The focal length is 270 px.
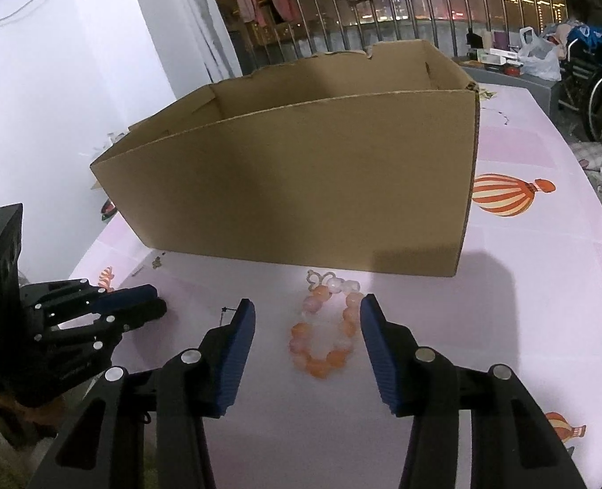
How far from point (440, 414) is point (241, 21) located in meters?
2.001

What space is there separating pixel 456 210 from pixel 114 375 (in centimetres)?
15.3

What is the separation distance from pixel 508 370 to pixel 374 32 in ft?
7.778

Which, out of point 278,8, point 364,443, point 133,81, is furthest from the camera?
point 278,8

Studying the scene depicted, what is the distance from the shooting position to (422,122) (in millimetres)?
88

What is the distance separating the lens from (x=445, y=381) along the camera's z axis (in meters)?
0.063

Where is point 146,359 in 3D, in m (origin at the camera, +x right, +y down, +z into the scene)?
(-0.118, 0.088, 0.170)

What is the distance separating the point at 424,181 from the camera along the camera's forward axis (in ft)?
0.355

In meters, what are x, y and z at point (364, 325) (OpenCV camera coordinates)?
(0.027, 0.035, 0.111)

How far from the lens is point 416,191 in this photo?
0.114m

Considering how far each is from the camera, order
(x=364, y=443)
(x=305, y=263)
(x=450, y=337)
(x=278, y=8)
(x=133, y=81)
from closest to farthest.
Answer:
(x=364, y=443), (x=450, y=337), (x=305, y=263), (x=133, y=81), (x=278, y=8)

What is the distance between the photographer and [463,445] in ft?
0.278

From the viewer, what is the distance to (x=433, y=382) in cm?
6.3

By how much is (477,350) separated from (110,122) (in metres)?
1.865

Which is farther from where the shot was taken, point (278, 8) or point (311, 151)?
point (278, 8)

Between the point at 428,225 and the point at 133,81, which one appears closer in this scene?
the point at 428,225

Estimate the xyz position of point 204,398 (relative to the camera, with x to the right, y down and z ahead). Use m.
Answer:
(-0.027, 0.043, 0.064)

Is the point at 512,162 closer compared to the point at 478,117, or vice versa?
the point at 478,117

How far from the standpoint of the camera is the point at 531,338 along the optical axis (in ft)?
0.341

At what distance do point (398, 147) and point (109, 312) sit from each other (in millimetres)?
213

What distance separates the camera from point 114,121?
4.158 ft

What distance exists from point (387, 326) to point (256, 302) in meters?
0.109

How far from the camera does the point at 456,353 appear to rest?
0.389 ft
